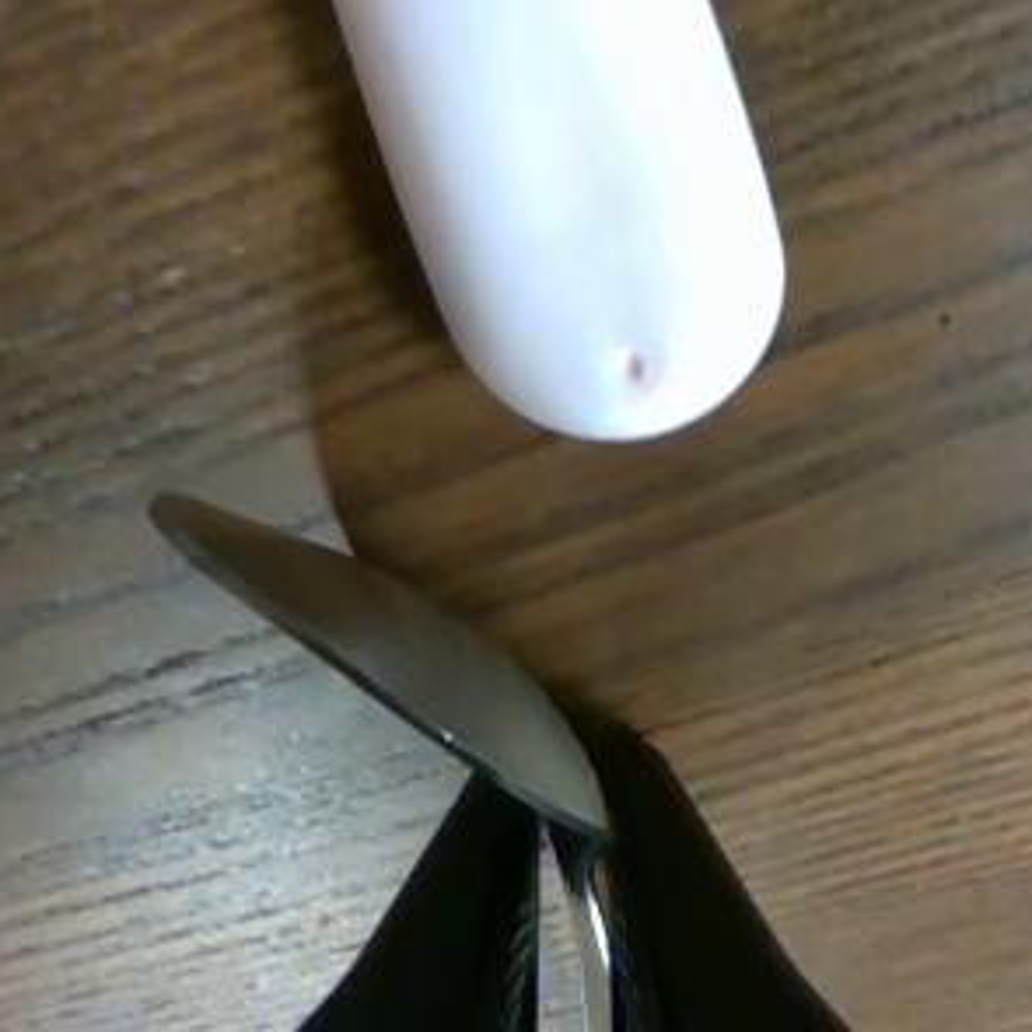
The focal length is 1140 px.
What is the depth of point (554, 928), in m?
0.101
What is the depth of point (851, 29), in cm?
7.1
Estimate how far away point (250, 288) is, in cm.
7.9
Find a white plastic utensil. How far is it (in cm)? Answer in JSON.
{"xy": [522, 1], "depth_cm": 6.7}
